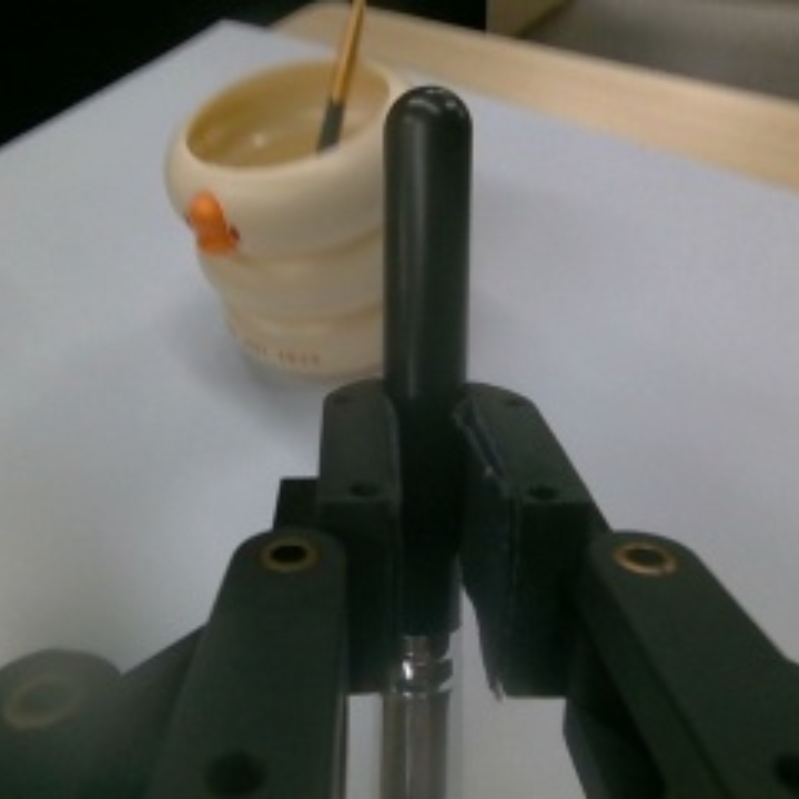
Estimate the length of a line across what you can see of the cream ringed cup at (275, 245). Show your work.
Actual size ~ 12.1 cm
Edge pixels: (265, 363), (291, 64)
Apparent size = sqrt((291 - 265)**2 + (363 - 64)**2) = 300 px
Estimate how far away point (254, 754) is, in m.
0.043
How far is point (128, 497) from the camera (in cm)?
28.9
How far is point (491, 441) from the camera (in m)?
0.080
